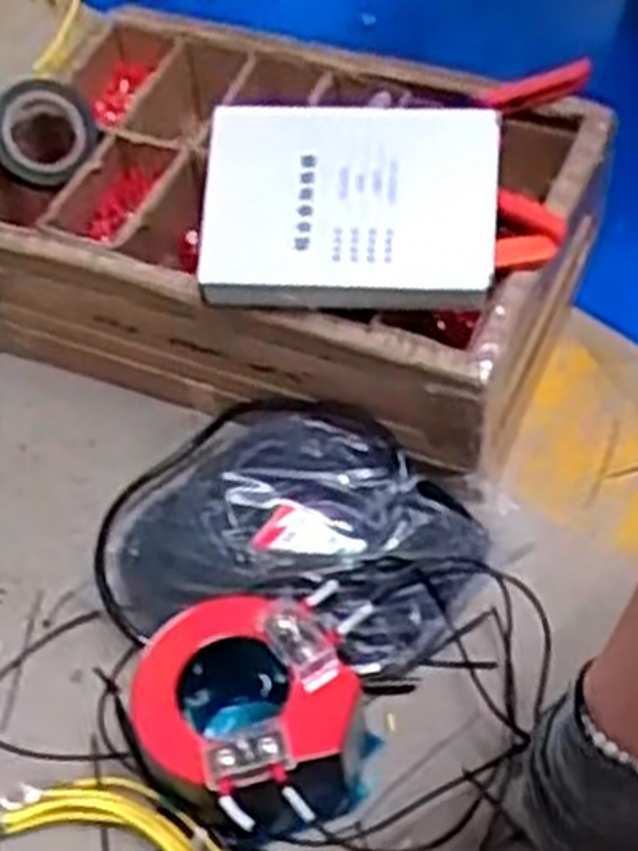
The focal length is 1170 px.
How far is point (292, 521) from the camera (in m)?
0.70
